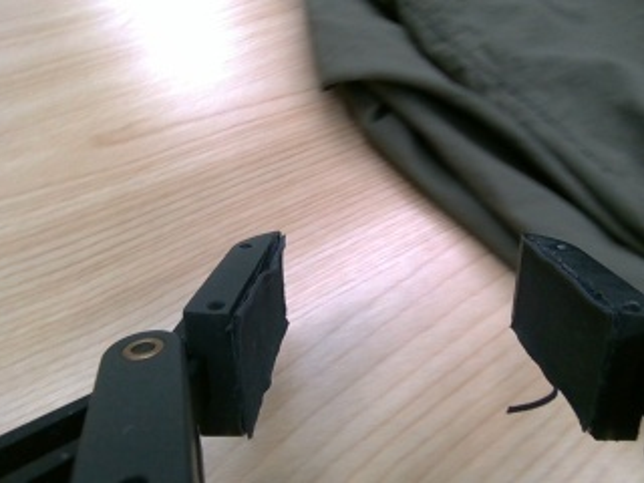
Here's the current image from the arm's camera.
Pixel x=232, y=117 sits 0.173 m from the camera.
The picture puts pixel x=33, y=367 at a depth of 0.125 m.
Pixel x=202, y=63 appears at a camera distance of 0.186 m.
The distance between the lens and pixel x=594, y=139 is 0.150 m.
